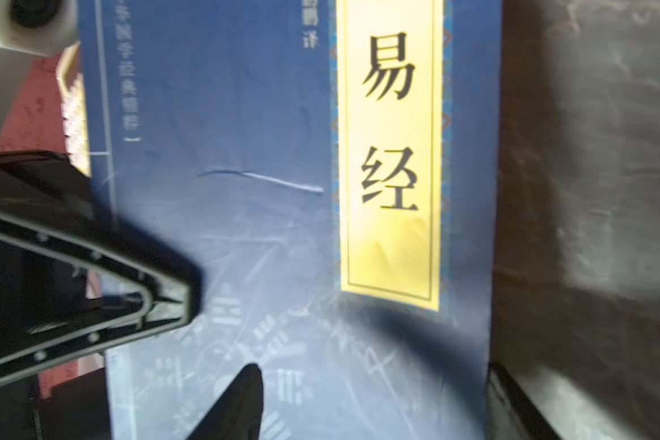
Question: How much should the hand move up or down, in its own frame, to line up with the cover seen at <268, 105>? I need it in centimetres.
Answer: Shift 5.4 cm up.

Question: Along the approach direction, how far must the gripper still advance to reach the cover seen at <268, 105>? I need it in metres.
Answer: Roughly 0.047 m.

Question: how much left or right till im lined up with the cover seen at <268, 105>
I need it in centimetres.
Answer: Roughly 3.0 cm to the left.

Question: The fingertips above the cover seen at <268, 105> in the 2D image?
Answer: No.

